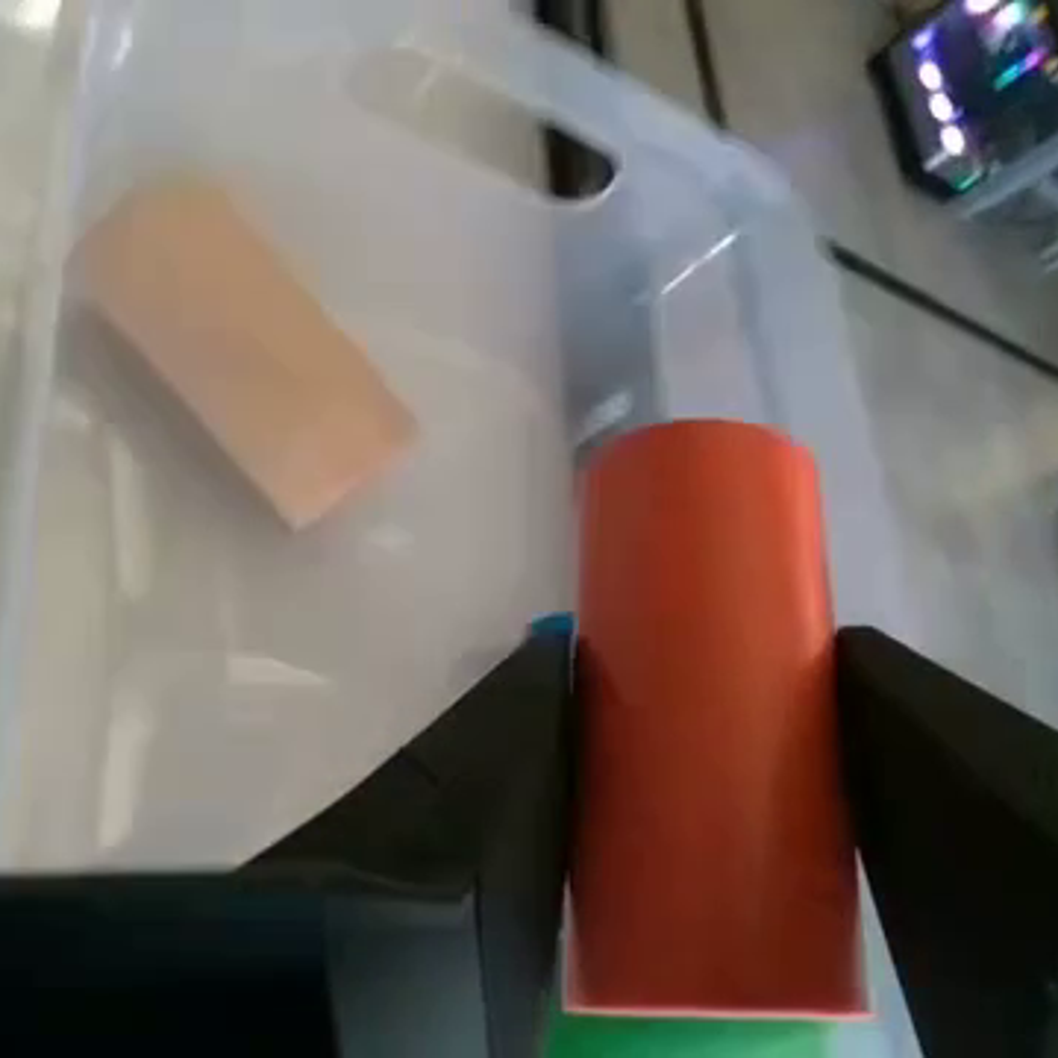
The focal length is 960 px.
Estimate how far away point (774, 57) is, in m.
2.452
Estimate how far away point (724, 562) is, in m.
0.099
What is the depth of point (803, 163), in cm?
232.8
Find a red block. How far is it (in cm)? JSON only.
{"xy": [709, 677], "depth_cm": 9.3}
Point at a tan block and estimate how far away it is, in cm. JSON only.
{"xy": [236, 351], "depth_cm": 16.6}
